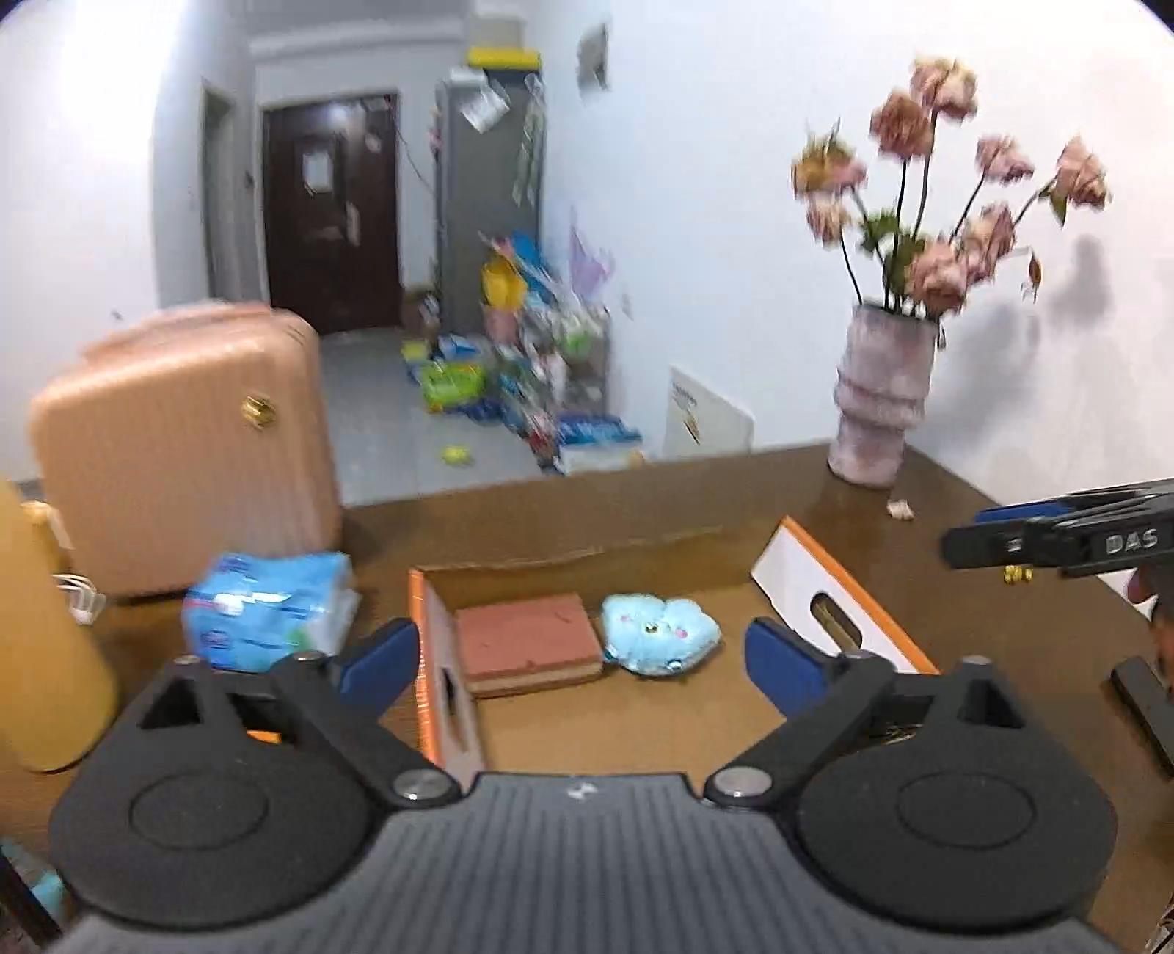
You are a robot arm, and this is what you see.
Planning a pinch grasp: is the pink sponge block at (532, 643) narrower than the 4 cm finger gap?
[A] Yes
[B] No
[B]
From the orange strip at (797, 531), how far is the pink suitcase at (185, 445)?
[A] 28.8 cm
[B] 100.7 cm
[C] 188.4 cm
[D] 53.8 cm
[D]
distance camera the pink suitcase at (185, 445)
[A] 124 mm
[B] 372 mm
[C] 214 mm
[B]
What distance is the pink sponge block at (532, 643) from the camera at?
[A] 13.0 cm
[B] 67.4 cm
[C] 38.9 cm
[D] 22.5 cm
[C]
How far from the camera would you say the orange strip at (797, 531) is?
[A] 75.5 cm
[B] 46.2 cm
[B]
